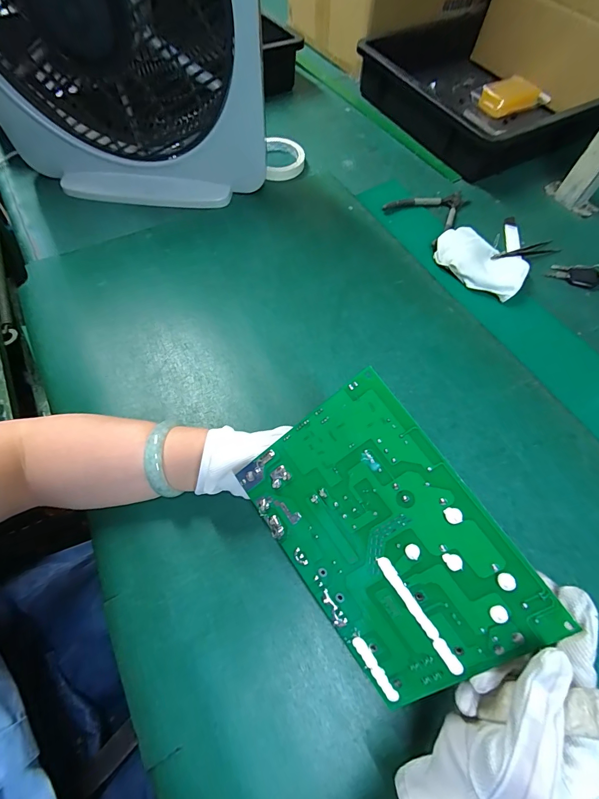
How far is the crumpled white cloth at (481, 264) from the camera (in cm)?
50.0
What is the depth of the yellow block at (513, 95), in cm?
70.1
